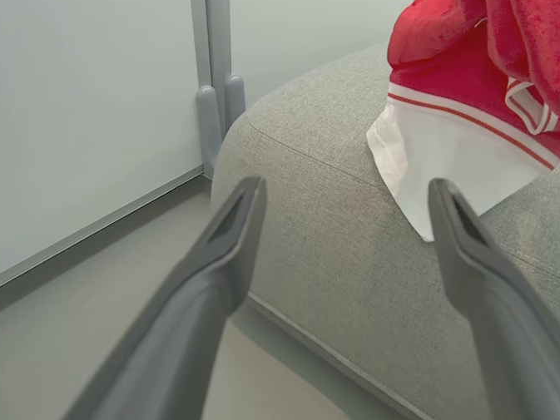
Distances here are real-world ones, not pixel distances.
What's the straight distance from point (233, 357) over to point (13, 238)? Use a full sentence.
Measured in 3D, the distance from point (233, 357) to point (13, 238) is 34.1 centimetres.
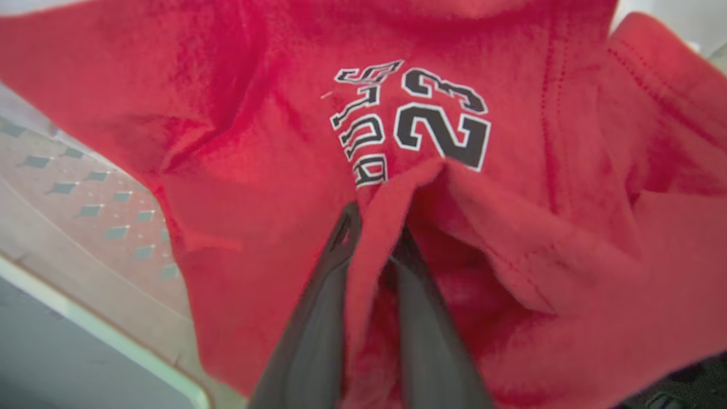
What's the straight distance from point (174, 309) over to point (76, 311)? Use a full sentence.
Measured in 3D, the distance from point (174, 309) to point (76, 311) is 3.0 centimetres.
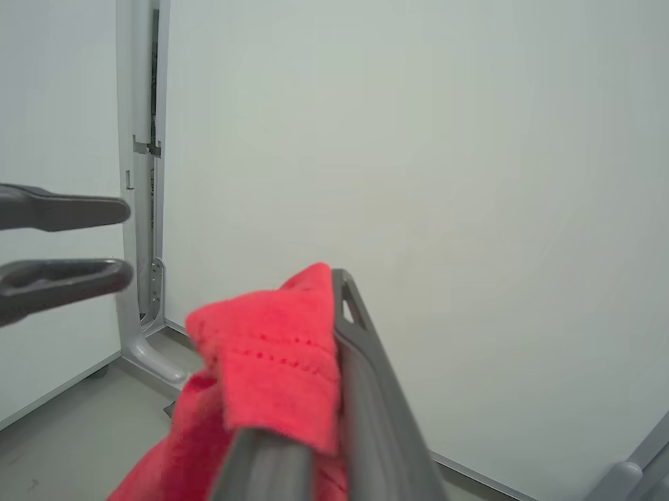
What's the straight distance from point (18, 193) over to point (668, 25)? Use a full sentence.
Measured in 3D, the distance from point (18, 193) to point (668, 25) is 60.3 centimetres.
